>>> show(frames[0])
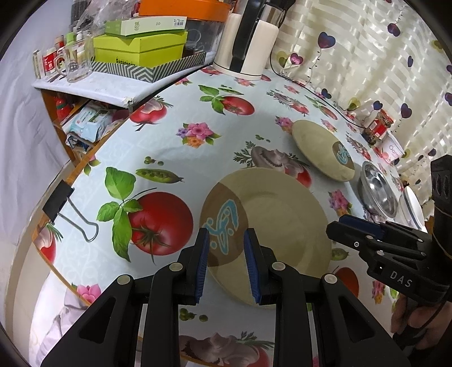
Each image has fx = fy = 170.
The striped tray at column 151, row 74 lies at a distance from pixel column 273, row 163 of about 29.7 centimetres.
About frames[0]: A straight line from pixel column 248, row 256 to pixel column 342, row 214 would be 20.9 centimetres long.
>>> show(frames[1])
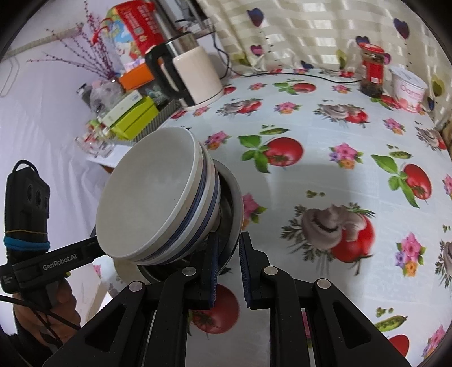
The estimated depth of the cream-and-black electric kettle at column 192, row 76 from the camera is 39.4 centimetres.
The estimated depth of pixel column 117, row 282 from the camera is 24.3 centimetres.
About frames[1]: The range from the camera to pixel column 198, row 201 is 10.0 centimetres.
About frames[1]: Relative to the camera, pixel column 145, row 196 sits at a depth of 15.2 centimetres.
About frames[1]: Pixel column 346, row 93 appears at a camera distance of 29.4 centimetres.
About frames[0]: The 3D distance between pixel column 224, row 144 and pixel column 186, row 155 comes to 5.5 centimetres.
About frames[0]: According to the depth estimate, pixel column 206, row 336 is 11.2 centimetres from the camera.
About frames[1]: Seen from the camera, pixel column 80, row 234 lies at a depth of 86.1 centimetres.
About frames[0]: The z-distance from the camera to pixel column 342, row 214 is 22.2 centimetres.
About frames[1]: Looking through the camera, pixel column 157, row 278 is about 12.6 centimetres away.
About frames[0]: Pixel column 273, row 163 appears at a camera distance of 23.8 centimetres.
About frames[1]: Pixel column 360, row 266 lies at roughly 13.7 centimetres from the camera.
